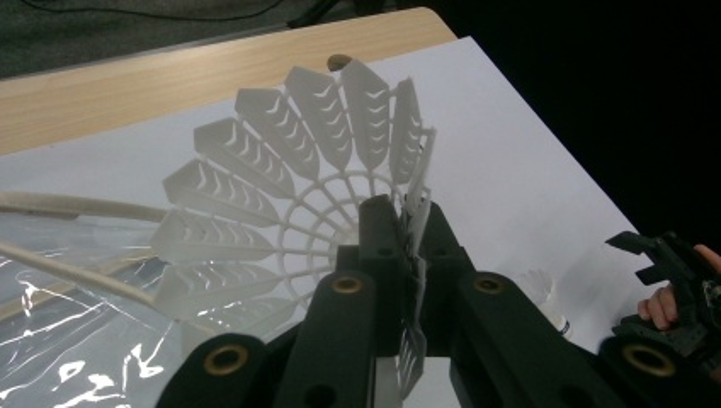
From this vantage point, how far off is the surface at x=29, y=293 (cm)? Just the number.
28.3

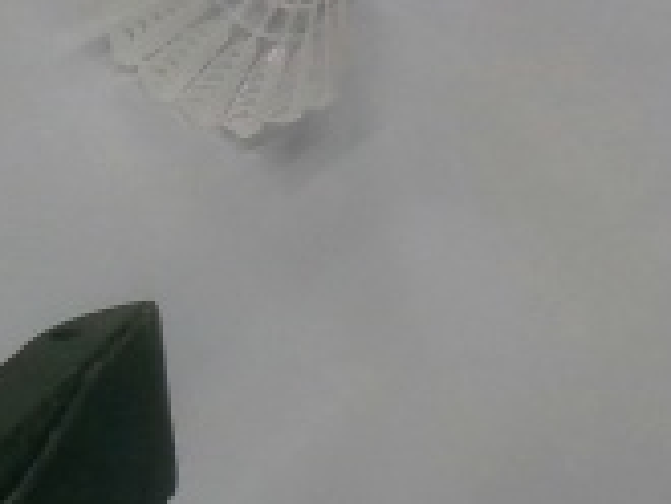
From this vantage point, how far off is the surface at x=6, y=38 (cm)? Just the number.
22.4

